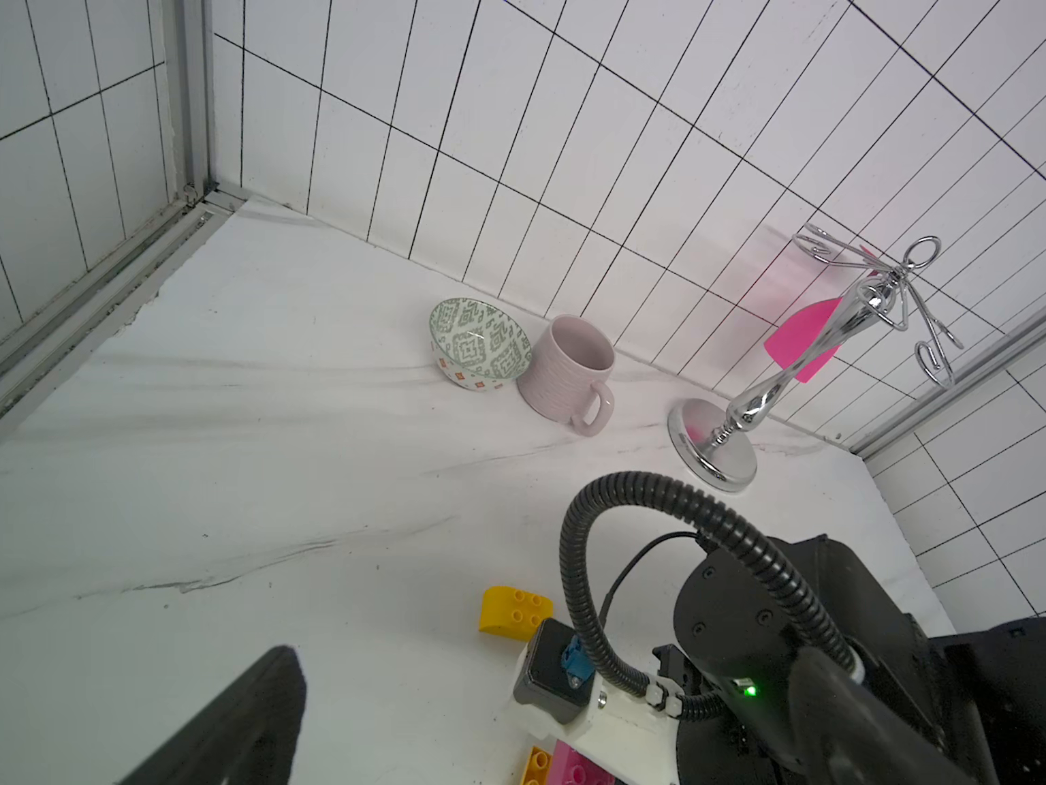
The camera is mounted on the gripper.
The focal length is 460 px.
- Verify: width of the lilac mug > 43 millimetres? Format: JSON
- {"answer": true}
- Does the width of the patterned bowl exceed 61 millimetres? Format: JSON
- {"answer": true}
